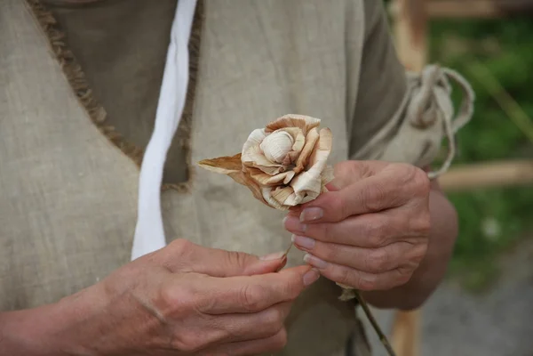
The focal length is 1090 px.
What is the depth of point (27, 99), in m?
0.942
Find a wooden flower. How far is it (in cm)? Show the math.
Location: (282, 161)
Opposite edges: (202, 166), (330, 152)
Size in pixels = √((330 - 202)² + (166 - 152)²) = 129 px
Actual size ≈ 9.3 cm
Depth = focal length × actual size / size in pixels = 1090 × 9.3 / 129 = 78.6 cm
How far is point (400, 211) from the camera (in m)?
0.904
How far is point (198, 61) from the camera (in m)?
0.989
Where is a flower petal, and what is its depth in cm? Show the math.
Location: (314, 170)
Opposite edges: (301, 203), (330, 130)
Size in pixels = √((330 - 301)² + (203 - 130)²) = 79 px
Actual size ≈ 5.6 cm
Depth = focal length × actual size / size in pixels = 1090 × 5.6 / 79 = 77.3 cm
